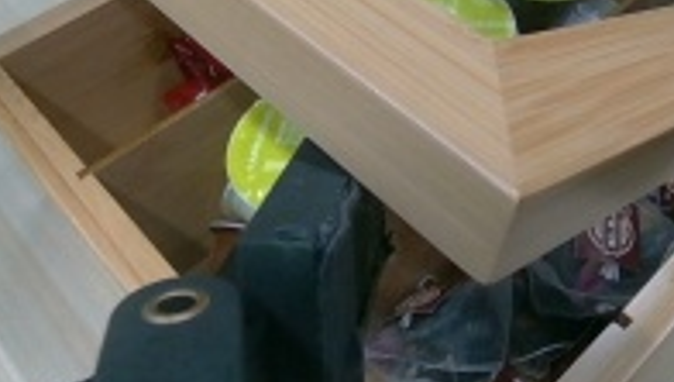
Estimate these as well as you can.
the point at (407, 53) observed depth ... 8.7 cm
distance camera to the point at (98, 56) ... 29.2 cm
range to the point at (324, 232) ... 7.4 cm
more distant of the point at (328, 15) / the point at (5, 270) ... The point at (5, 270)
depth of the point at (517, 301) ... 22.7 cm
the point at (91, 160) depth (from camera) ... 31.9 cm
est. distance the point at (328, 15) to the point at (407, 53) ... 1.1 cm
